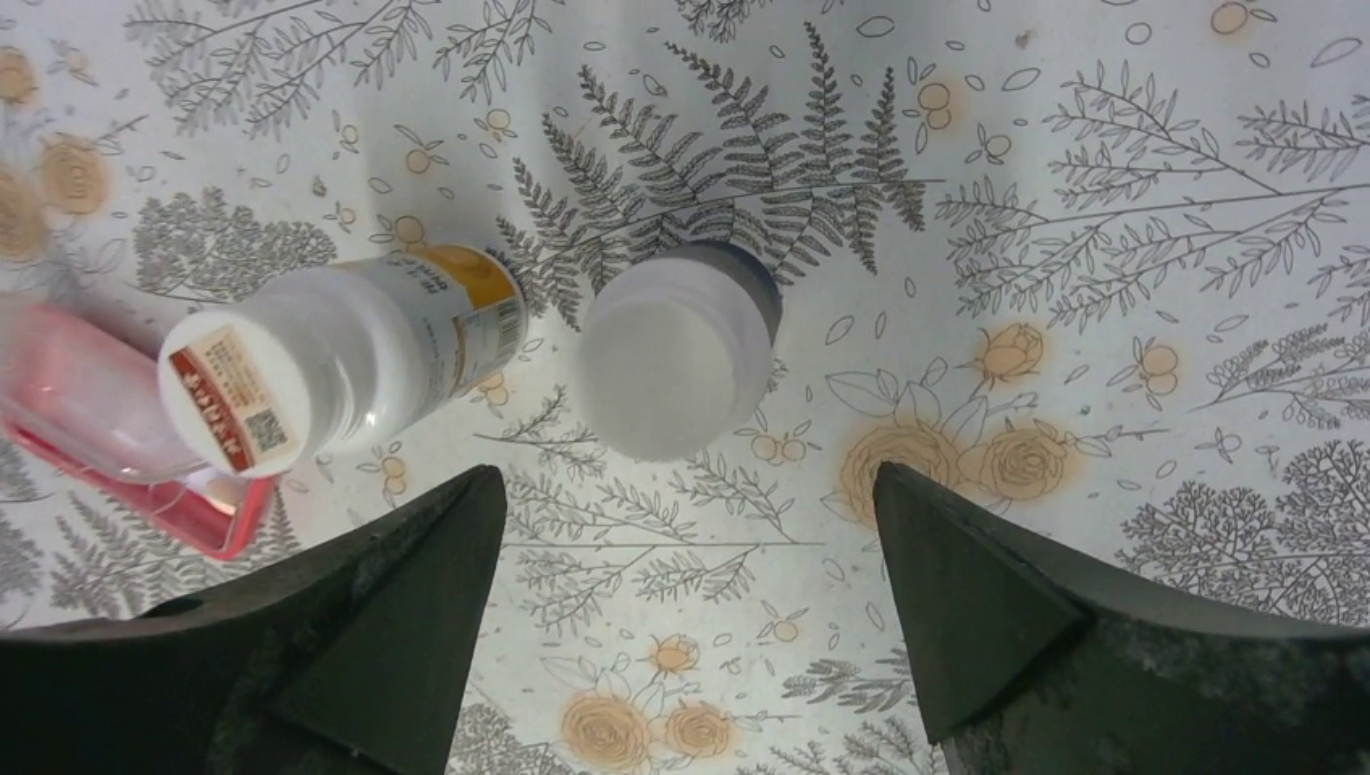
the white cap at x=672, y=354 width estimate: 1.9 inches.
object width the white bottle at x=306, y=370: 1.8 inches.
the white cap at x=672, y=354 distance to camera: 6.0 inches.
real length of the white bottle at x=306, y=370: 4.3 inches.
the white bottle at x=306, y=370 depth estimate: 6.0 inches.
